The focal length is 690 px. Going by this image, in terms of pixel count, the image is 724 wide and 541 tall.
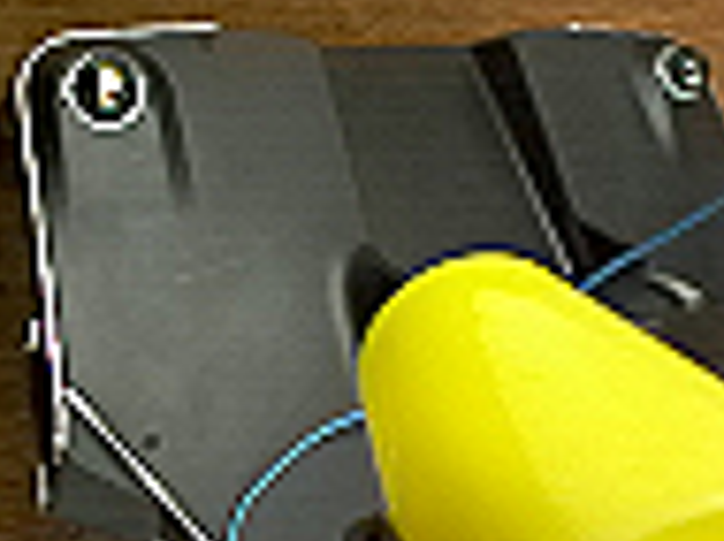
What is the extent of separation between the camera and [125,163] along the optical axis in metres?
0.449

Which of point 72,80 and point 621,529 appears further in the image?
point 72,80

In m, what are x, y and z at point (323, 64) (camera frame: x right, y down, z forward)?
(-0.033, -0.177, 0.588)

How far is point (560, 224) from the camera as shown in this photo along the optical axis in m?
0.606

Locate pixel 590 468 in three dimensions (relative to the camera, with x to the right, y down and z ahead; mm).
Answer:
(36, 32, 116)

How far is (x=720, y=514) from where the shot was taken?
0.101 metres

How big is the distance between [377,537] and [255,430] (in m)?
0.305

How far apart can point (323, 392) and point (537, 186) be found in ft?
0.935

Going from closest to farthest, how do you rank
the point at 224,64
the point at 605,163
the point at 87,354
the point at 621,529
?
1. the point at 621,529
2. the point at 87,354
3. the point at 224,64
4. the point at 605,163

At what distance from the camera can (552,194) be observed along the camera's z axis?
608mm

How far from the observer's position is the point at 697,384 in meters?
0.135

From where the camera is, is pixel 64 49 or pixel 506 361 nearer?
pixel 506 361

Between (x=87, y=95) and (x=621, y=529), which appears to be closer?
(x=621, y=529)

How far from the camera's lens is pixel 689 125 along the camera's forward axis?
2.252ft

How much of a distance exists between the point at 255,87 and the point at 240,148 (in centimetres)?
5.4

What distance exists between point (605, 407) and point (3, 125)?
0.471m

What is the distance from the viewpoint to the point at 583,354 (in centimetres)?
14.3

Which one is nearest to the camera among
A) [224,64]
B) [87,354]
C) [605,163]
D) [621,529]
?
[621,529]

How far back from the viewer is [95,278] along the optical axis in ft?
1.371

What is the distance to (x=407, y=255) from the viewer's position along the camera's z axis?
55.4 cm

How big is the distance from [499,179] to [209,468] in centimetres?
35.6

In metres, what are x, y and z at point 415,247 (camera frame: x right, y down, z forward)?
(0.041, -0.019, 0.559)

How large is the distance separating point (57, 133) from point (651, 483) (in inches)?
16.76
